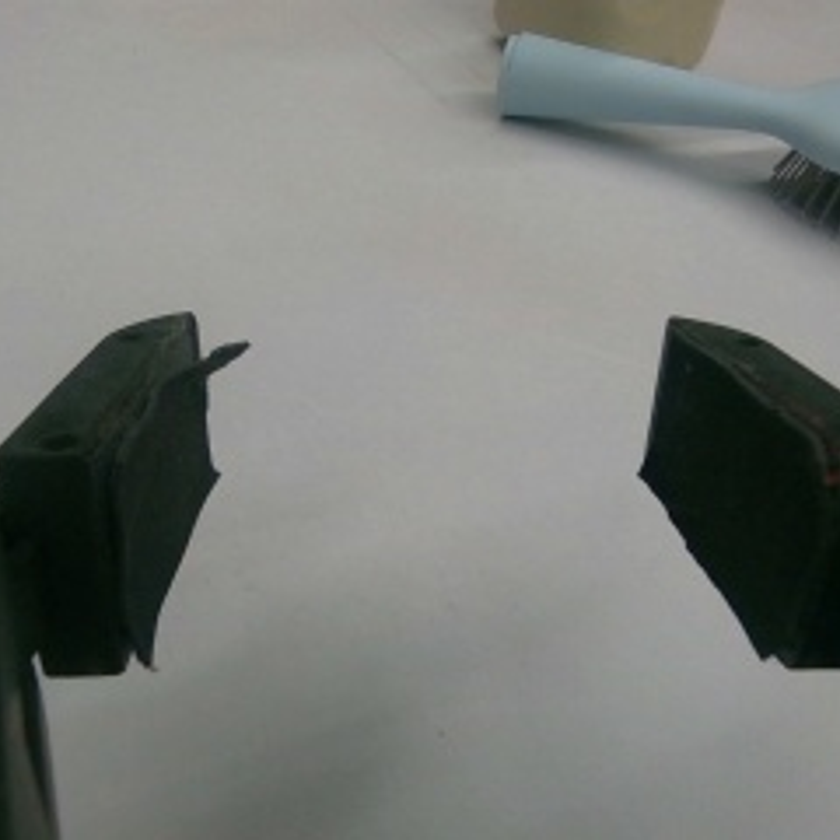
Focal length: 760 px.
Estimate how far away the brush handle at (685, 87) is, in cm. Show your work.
True span: about 10.1 cm
Edges: (503, 75), (786, 94)
Span in the image = sqrt((786 - 503)^2 + (94 - 75)^2) = 284 px
Distance from the camera = focal length * true span / span in the image = 760 * 10.1 / 284 = 27.0 cm
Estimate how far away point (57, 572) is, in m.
0.077
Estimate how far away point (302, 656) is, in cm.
13.9
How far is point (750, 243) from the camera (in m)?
0.260
